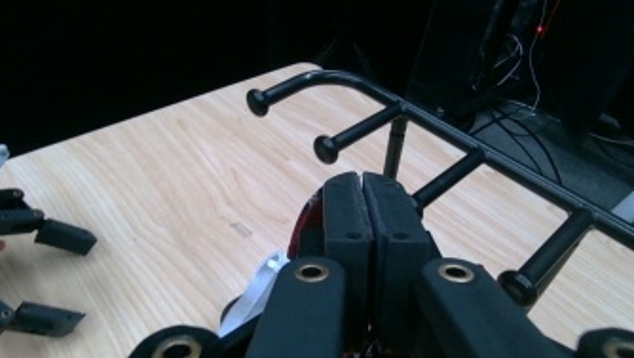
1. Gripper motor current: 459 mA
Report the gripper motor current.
459 mA
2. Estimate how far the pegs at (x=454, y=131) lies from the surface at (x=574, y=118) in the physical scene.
Approx. 1558 millimeters
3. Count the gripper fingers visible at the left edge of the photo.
Two fingers
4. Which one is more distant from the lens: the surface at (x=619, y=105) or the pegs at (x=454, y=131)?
The surface at (x=619, y=105)
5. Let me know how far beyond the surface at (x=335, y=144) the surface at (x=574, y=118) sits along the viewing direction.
Approx. 1291 millimeters
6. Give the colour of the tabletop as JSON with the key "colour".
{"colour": "light brown"}
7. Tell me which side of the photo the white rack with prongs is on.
The rack is black; it's on the right.
